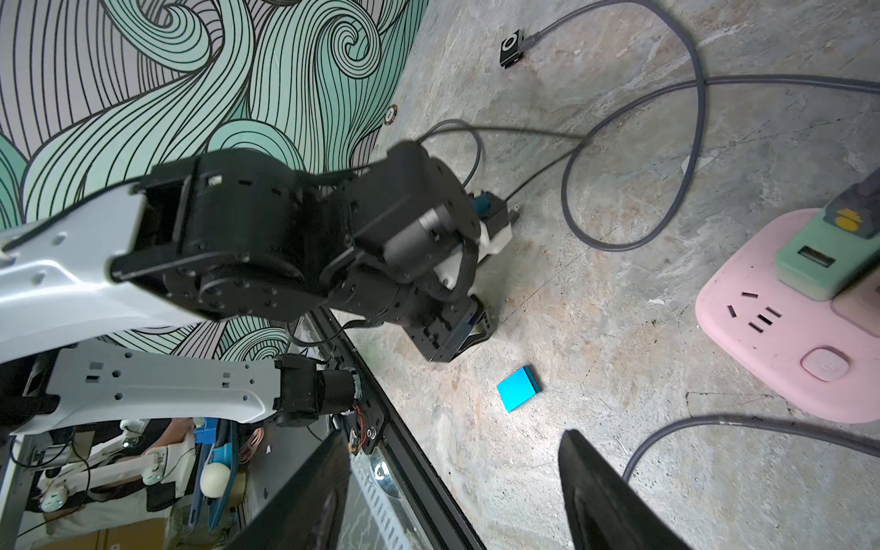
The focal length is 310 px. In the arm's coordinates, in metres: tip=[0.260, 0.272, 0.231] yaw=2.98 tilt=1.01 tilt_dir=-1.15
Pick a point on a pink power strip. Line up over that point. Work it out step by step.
Pink power strip: pixel (799, 346)
Going straight down, the gripper lands at: (629, 409)
Offset right in the image: about 0.102 m
Offset up in the image: about 0.039 m
Image right, in the arm's axes = (cos(yaw), sin(yaw)) = (cos(2.98), sin(2.98)) = (-0.987, 0.161)
Image up, in the arm's axes = (-sin(yaw), cos(yaw)) = (-0.161, -0.987)
Move = offset right * image right + offset up * image up = 0.102 * (-0.987, 0.161) + 0.039 * (-0.161, -0.987) = (-0.107, -0.022) m
New position = tip + move = (0.260, 0.272) + (-0.107, -0.022) = (0.153, 0.250) m
Distance to move = sqrt((-0.107)^2 + (-0.022)^2) = 0.109 m
Lined up to begin with (within 0.02 m)? 0.109 >= 0.02, so no
